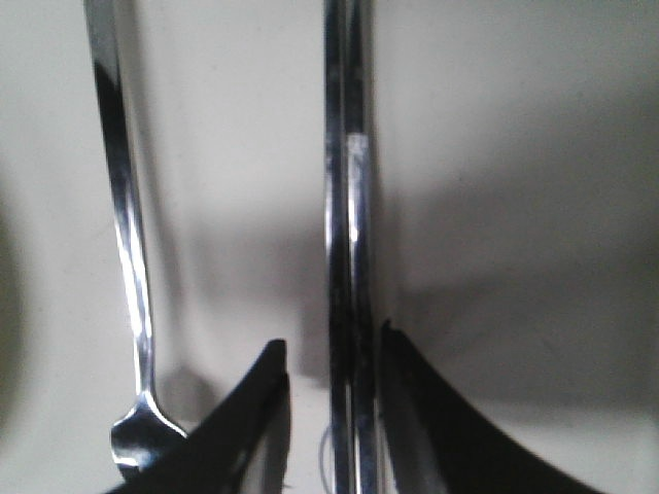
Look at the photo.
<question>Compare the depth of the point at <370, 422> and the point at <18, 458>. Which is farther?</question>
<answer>The point at <18, 458> is the more distant one.</answer>
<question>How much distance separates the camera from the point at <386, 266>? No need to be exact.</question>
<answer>Looks like 12 centimetres.</answer>
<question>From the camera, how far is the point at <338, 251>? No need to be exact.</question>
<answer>12 centimetres or so.</answer>
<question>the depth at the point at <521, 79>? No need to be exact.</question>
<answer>Around 11 centimetres.</answer>
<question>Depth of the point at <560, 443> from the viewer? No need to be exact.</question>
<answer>Its depth is about 12 centimetres.</answer>
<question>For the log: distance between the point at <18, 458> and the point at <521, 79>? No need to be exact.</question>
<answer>About 19 centimetres.</answer>
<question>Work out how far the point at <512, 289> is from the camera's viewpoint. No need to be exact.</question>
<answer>Looks like 12 centimetres.</answer>
